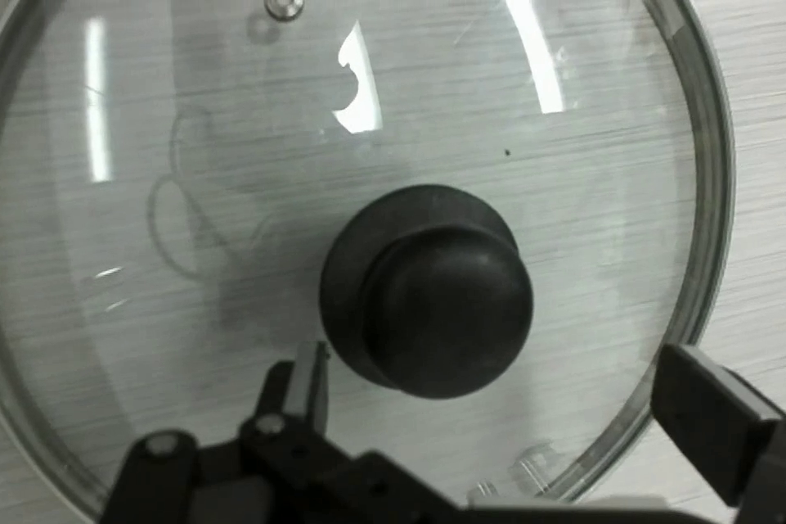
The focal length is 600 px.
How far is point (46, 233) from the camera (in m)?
0.181
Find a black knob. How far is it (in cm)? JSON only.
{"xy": [427, 297], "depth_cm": 14.3}
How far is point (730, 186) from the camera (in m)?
0.212
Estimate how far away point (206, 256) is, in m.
0.194
